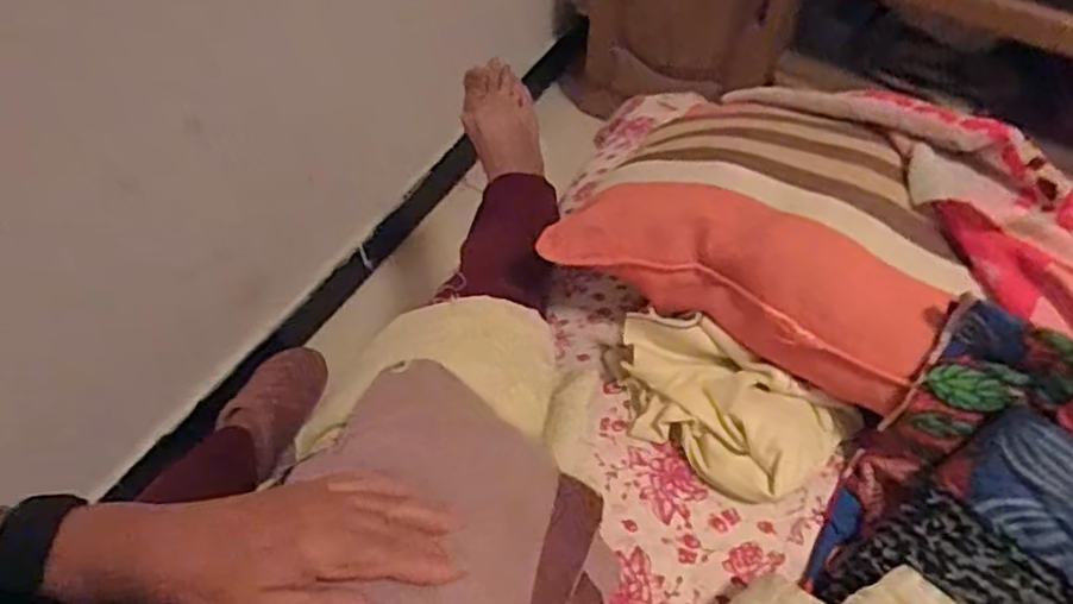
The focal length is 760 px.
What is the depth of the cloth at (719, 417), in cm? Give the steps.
Edge pixels: (624, 319), (839, 452)
Real size ~ 20.5 cm
Apparent size = sqrt((839 - 624)**2 + (452 - 319)**2) = 253 px
Depth = focal length * real size / apparent size = 760 * 20.5 / 253 = 61.6 cm
